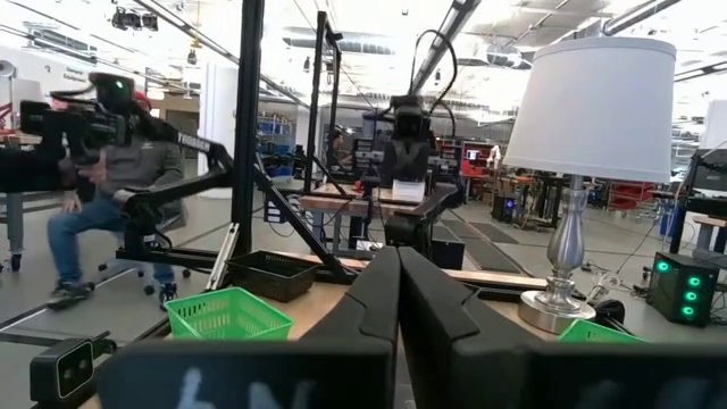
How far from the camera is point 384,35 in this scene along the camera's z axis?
16.902ft

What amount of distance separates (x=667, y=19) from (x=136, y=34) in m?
6.85

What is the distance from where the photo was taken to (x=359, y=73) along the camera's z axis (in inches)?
205.70

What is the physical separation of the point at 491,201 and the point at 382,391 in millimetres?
6731

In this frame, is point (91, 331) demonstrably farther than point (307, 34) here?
No

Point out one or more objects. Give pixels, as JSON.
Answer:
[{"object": "person", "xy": [102, 194]}]

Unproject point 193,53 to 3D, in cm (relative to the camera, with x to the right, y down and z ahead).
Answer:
(-241.7, -214.3, 513.8)

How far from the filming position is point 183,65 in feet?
17.26

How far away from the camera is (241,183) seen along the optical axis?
798 millimetres

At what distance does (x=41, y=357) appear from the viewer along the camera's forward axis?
1.169 feet

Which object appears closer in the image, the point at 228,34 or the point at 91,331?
the point at 91,331

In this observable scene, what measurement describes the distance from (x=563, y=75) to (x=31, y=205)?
5126mm

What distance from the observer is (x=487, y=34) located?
203.14 inches

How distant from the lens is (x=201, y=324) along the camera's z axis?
0.53 meters

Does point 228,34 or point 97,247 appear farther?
point 228,34

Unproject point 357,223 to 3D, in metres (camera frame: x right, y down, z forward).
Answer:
(-0.057, 0.166, 3.267)

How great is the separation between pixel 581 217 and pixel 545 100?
0.23 metres

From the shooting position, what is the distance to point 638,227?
5099mm
